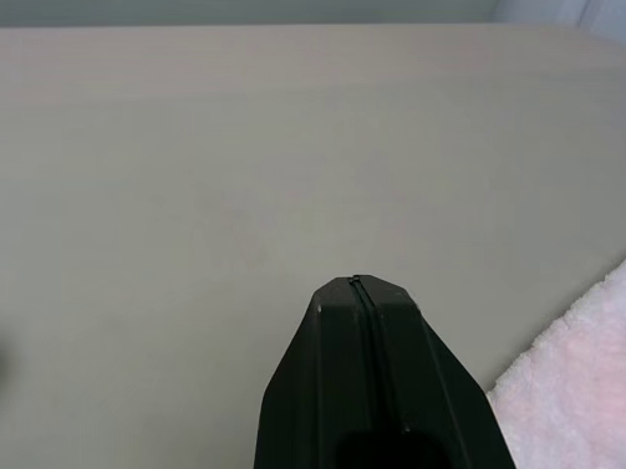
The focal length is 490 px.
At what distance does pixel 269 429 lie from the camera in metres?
0.063

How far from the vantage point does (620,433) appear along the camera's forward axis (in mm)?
189

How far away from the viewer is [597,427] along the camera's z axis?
189 millimetres

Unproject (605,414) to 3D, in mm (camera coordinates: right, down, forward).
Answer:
(117, 72, 194)

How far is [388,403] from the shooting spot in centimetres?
6.2

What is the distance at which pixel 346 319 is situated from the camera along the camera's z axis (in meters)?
0.071

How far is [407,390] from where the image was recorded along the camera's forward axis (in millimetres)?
62

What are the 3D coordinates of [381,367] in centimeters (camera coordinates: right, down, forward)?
(0.9, 1.8, 6.6)

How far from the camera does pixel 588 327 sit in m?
0.228

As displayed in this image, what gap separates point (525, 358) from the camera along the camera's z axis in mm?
211

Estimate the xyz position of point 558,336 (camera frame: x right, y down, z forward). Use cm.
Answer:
(11.1, 4.6, 22.2)

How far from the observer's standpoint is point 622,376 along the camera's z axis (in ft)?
0.693
